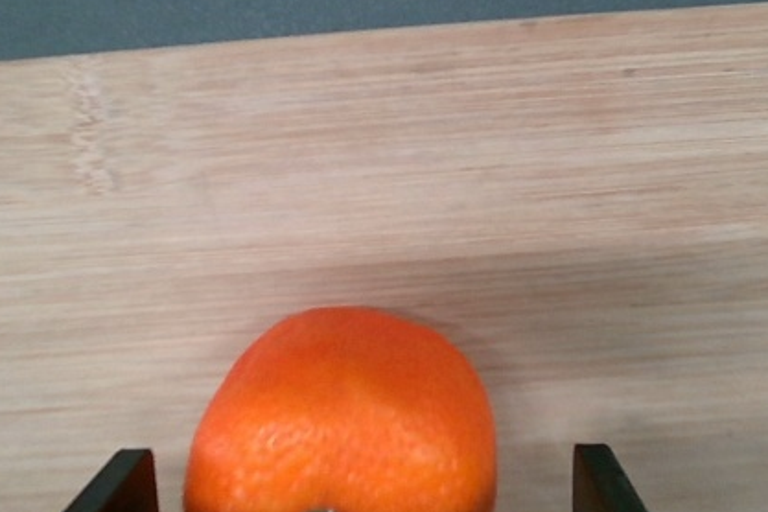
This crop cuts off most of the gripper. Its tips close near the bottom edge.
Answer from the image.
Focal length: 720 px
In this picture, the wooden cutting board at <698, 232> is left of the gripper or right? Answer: right
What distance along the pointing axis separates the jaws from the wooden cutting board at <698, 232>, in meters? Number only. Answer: 0.020
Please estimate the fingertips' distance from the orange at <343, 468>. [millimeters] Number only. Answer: 36
